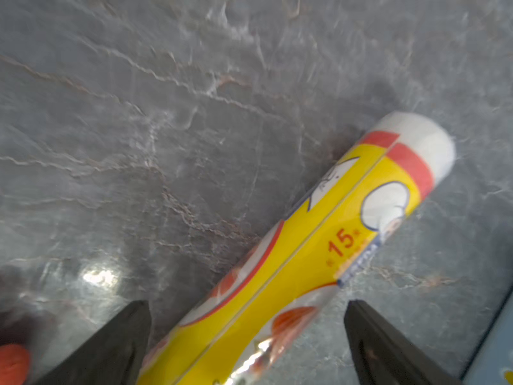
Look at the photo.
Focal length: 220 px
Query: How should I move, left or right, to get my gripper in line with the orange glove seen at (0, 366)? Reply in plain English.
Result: Relative to the gripper, the orange glove seen at (0, 366) is on the left.
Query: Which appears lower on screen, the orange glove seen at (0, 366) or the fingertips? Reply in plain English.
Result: In the picture, the orange glove seen at (0, 366) appears lower than the fingertips.
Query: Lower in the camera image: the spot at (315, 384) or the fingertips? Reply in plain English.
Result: The spot at (315, 384) is lower in the camera image.
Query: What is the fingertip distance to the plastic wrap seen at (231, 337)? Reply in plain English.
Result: The plastic wrap seen at (231, 337) sits 1.2 cm from the gripper's fingertips.
